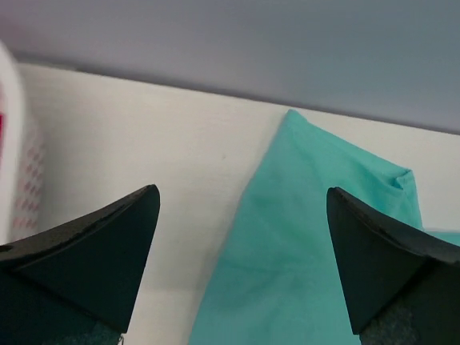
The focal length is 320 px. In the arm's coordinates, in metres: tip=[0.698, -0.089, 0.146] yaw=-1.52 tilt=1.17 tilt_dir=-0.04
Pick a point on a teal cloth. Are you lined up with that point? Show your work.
Teal cloth: at (274, 292)
Going straight down, the gripper lands at: (221, 215)
Error right in the picture ≈ 0.046 m
Error up in the picture ≈ -0.061 m
Picture right, in the arm's axes = (cos(yaw), sin(yaw)) = (cos(-1.52), sin(-1.52)) = (0.051, -0.999)
Picture up, in the arm's axes = (-sin(yaw), cos(yaw)) = (0.999, 0.051)
Move = error right · picture right + error up · picture up = 0.046 · (0.051, -0.999) + (-0.061) · (0.999, 0.051) = (-0.059, -0.049) m
Target = tip + move = (0.698, -0.089) + (-0.059, -0.049) = (0.639, -0.138) m
Distance to move = √((-0.059)² + (-0.049)²) = 0.077 m
Lined up (within 0.02 m)? 0.077 ≥ 0.02, so no
